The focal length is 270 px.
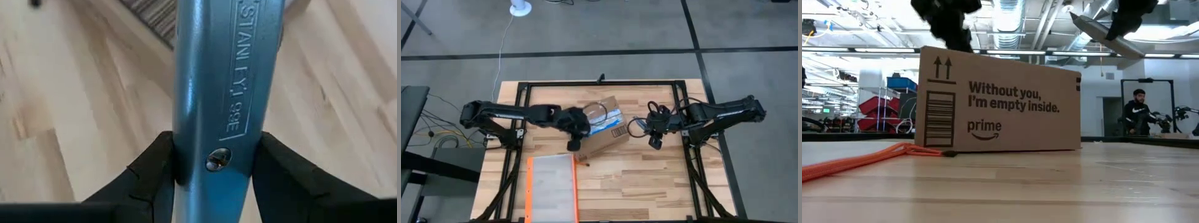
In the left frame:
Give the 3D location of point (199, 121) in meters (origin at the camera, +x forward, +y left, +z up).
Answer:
(0.083, 0.000, -0.003)

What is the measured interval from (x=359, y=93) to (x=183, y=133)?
1.040 feet

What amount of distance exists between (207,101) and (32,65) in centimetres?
32.4

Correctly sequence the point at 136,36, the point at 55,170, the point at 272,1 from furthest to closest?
the point at 55,170, the point at 136,36, the point at 272,1

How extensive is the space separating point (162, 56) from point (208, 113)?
0.115 m

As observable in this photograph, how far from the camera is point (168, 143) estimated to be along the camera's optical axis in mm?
94

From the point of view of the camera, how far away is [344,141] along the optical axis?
1.059 ft

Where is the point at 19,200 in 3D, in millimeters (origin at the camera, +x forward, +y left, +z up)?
(297, 197, -98)

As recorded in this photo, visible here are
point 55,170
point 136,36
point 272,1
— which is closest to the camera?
point 272,1

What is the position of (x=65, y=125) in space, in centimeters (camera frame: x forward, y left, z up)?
(31.3, 15.5, -1.7)

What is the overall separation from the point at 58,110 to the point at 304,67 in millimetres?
300

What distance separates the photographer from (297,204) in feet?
0.226

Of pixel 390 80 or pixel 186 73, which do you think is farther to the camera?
pixel 390 80

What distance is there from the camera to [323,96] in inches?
13.06

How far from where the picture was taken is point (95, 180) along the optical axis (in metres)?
0.304

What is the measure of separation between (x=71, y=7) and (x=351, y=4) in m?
0.363

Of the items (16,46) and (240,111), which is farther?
(16,46)

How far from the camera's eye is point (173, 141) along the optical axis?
0.092 metres

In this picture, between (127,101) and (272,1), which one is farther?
(127,101)

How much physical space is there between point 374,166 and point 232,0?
1.065 ft

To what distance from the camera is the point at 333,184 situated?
67 mm

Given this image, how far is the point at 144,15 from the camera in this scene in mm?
179

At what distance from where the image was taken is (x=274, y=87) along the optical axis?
0.331m
